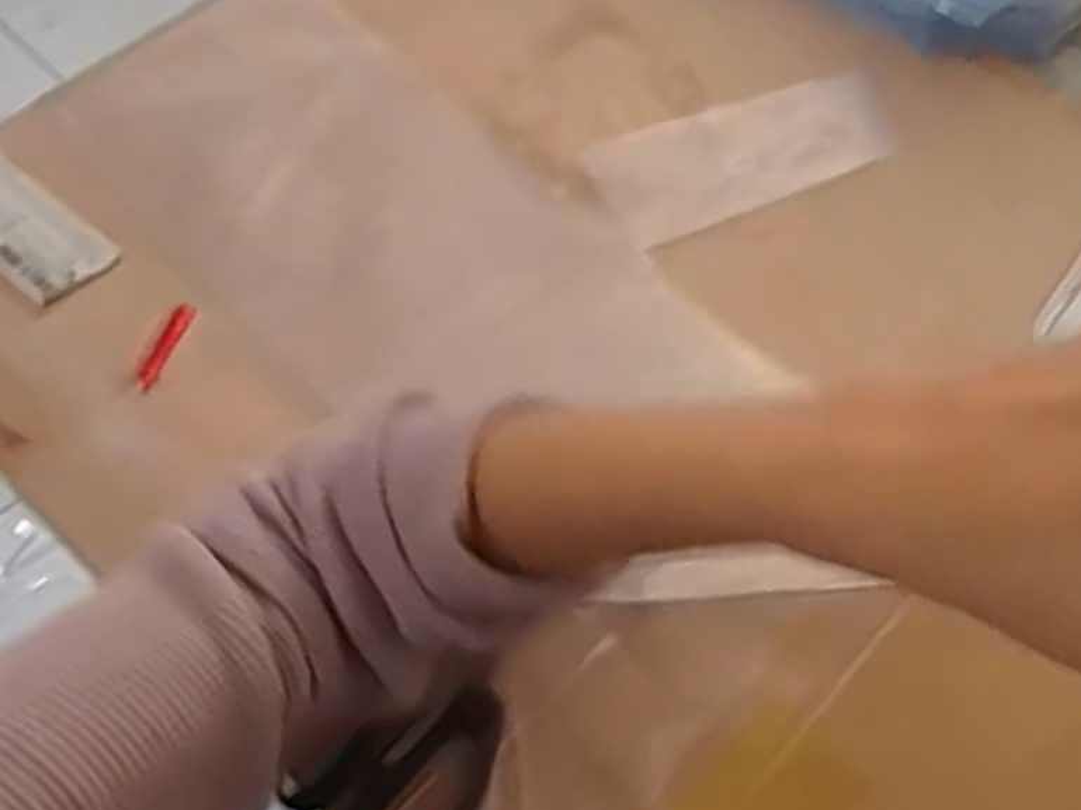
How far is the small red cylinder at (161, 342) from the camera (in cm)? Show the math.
Opposite edges: (189, 304), (137, 390)
Real size ≈ 4.3 cm
Size in pixels = √((189 − 137)² + (390 − 304)²) = 100 px
Focal length ≈ 1120 px
Depth = focal length × real size ÷ size in pixels = 1120 × 4.3 ÷ 100 = 48.2 cm
